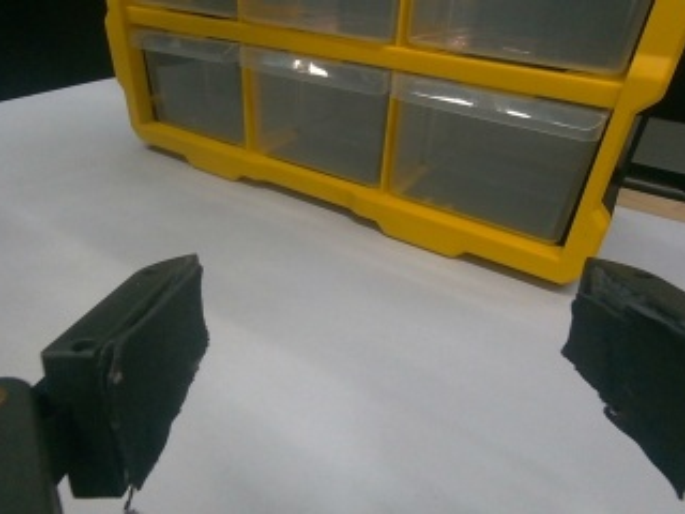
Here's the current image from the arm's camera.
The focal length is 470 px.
**Question:** depth of the surface at (499, 309)
**Answer:** Approx. 26.4 centimetres.

**Question:** For this image, determine the depth of the surface at (534, 313).
**Answer:** Approx. 26.2 centimetres.

**Question:** Report the depth value at the surface at (439, 67).
**Answer:** Approx. 25.8 centimetres.

**Question:** depth check: the surface at (183, 450) vs the surface at (459, 341), which is farther
**Answer:** The surface at (459, 341).

**Question:** Find out if the surface at (480, 232) is farther than 20 centimetres from the camera
True or false?
**Answer:** True.

**Question:** Work out how far the surface at (424, 442) is from the camera's viewpoint.
**Answer:** Approx. 19.1 centimetres.

